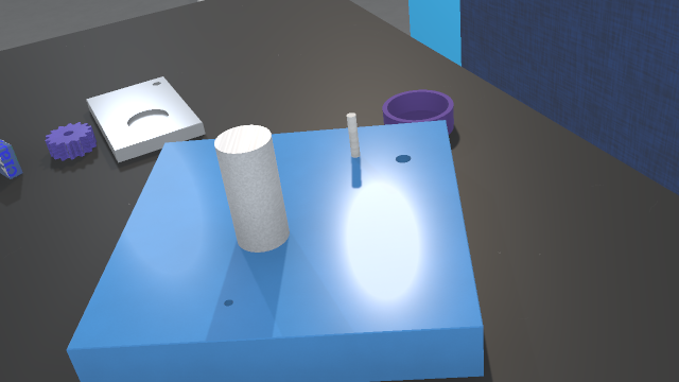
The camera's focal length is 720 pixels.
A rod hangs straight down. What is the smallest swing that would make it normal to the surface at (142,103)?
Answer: 0°
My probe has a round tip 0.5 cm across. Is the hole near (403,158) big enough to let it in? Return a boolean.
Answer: true
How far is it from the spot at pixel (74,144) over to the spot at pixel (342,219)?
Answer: 27.6 cm
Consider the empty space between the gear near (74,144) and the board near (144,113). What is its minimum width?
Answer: 0.7 cm
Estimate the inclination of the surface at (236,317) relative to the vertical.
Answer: 90°
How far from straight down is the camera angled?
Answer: 57°
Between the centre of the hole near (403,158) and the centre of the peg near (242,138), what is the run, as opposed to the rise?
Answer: 10.9 cm
